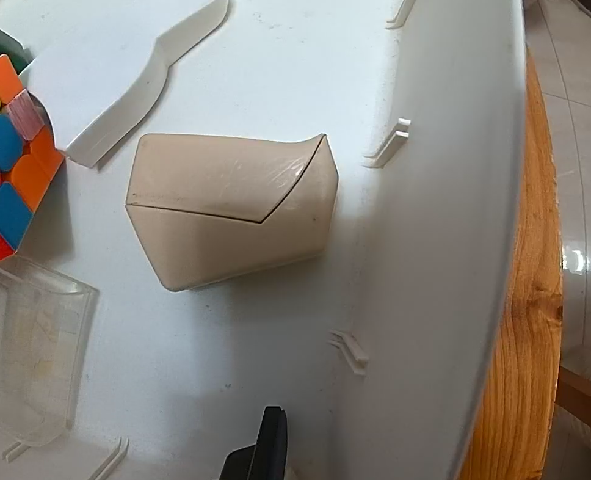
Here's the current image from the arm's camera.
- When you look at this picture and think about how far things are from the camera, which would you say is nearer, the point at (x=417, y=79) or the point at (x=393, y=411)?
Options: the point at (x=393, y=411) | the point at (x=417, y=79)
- the point at (x=393, y=411)
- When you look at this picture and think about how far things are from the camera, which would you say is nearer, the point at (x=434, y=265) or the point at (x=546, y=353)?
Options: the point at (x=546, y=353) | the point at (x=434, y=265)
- the point at (x=434, y=265)
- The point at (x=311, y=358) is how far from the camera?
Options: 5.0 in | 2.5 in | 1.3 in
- 5.0 in
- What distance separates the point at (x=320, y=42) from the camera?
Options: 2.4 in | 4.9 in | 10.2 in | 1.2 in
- 4.9 in
